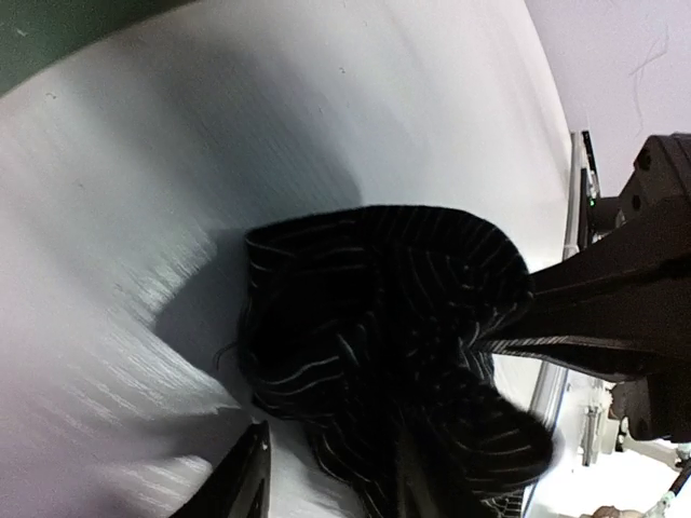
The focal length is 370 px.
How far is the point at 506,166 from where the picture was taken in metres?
0.249

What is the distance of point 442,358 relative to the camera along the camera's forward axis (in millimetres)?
80

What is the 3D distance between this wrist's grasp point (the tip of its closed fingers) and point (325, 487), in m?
0.037

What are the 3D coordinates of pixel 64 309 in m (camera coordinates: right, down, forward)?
(-0.057, 0.012, 0.063)

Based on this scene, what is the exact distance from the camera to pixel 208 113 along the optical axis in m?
0.089

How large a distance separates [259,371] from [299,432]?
40 millimetres

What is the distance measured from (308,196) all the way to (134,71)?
0.063 metres

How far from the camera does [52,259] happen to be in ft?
0.201

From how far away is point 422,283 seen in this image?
0.087 m

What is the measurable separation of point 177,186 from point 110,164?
0.058 ft

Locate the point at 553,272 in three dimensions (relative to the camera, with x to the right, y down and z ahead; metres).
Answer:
(0.060, 0.005, 0.089)

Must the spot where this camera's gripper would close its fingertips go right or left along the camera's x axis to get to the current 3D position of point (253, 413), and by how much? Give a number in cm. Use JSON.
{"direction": "left", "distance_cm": 2.3}

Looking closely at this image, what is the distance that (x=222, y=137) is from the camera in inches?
3.61

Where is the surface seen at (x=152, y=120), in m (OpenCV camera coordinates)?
(-0.044, -0.032, 0.078)

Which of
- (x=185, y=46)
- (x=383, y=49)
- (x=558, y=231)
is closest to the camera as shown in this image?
(x=185, y=46)

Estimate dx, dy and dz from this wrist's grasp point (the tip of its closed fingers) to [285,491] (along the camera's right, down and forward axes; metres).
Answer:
(-0.016, 0.024, 0.008)

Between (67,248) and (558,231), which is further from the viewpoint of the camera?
(558,231)

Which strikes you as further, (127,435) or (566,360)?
(566,360)

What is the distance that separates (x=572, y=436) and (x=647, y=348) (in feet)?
2.129

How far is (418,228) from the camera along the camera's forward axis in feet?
0.306

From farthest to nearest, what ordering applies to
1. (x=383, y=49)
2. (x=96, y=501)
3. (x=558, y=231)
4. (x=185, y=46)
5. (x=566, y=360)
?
(x=558, y=231) → (x=383, y=49) → (x=566, y=360) → (x=185, y=46) → (x=96, y=501)

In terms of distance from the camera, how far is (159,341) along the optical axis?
7.8cm

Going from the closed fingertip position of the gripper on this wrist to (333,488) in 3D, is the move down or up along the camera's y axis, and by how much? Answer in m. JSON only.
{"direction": "down", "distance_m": 0.033}

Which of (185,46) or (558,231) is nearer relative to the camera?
(185,46)

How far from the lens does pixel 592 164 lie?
23.33 inches
